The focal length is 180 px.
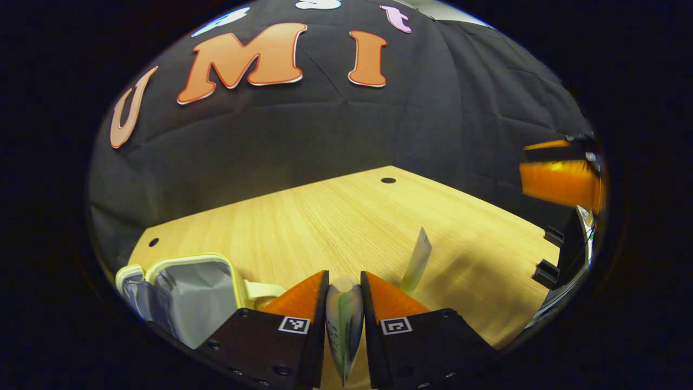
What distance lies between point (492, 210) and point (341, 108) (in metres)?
0.599

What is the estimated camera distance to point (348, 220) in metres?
0.409

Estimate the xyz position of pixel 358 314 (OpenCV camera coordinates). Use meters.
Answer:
(0.008, 0.081, 0.083)

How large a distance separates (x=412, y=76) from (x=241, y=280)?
0.897 meters

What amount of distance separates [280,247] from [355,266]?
154 millimetres

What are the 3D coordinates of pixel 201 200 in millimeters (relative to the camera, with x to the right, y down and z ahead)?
(-489, 9, 437)

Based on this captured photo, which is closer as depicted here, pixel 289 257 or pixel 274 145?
pixel 289 257

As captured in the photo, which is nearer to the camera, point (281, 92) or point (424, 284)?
point (424, 284)

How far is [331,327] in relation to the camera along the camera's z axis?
0.237 feet

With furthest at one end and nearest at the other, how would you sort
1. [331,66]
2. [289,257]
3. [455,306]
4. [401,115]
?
1. [401,115]
2. [331,66]
3. [289,257]
4. [455,306]

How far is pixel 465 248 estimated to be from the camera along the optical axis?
27.3cm

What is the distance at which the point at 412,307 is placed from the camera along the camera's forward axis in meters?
0.077

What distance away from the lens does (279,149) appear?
489 millimetres

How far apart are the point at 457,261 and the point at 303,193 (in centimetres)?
47.2

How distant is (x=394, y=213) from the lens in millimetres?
420

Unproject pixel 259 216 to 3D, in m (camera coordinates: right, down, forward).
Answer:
(-0.235, 0.059, 0.426)

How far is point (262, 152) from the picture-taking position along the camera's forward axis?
18.69 inches

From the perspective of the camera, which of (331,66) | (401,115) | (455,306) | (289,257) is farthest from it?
(401,115)

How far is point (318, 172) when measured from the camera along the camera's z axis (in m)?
0.597

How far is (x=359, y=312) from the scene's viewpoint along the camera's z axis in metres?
0.085

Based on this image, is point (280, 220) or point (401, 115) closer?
point (280, 220)

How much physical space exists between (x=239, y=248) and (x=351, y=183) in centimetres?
43.0

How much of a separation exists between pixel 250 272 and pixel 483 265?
0.428m
